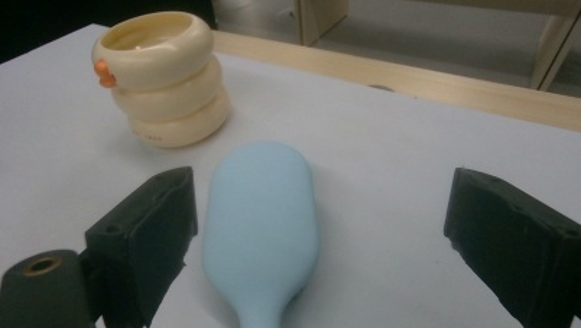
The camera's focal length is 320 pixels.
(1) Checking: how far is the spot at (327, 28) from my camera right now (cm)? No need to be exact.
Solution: 205
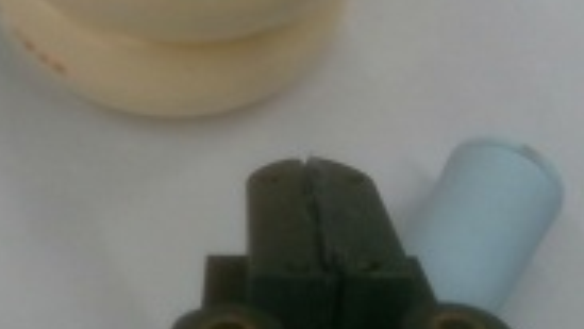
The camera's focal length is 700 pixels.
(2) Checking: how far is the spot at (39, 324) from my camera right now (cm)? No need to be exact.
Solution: 16
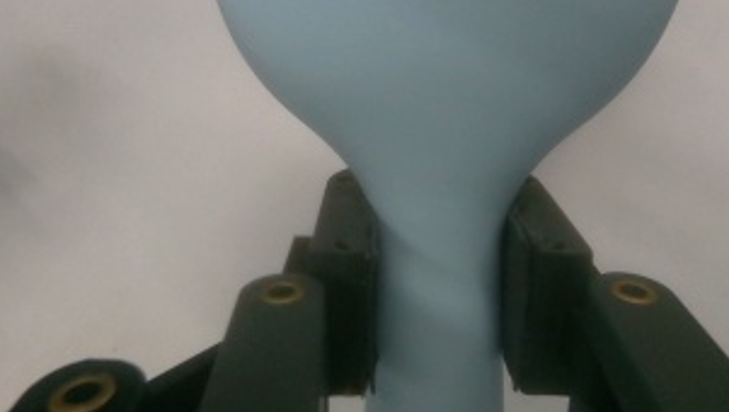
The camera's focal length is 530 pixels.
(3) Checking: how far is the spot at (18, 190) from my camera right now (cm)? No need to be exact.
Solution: 29
